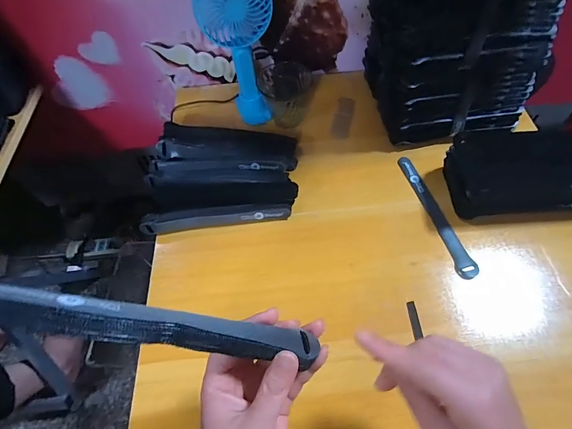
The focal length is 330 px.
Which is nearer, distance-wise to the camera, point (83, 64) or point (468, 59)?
point (468, 59)

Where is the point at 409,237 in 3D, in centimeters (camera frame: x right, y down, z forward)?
(16.6, 3.1, 43.9)

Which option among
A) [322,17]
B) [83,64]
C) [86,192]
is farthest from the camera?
[86,192]

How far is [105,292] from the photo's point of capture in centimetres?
99.5

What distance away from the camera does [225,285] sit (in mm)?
447

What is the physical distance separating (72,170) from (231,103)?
931mm

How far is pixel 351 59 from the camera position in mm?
674

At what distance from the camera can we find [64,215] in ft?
4.159

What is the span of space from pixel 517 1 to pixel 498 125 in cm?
17.9

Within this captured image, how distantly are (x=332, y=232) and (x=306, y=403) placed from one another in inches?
8.17

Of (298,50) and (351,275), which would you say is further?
(298,50)

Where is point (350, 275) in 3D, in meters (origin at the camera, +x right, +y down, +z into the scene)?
(0.085, 0.079, 0.426)

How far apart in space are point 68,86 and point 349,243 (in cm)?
67.6

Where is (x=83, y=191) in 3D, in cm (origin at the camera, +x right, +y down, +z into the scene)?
(-76.2, -8.6, 132.1)

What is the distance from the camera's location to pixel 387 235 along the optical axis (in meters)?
0.444

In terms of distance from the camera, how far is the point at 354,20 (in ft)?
2.043

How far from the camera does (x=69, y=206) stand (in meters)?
1.282

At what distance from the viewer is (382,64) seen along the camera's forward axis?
51.8 cm

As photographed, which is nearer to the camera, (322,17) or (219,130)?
(219,130)

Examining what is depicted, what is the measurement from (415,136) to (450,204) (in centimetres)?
12.2

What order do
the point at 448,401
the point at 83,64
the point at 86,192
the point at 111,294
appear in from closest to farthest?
the point at 448,401 → the point at 83,64 → the point at 111,294 → the point at 86,192

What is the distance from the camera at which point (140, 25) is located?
2.046ft

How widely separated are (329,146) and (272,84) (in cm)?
15.5
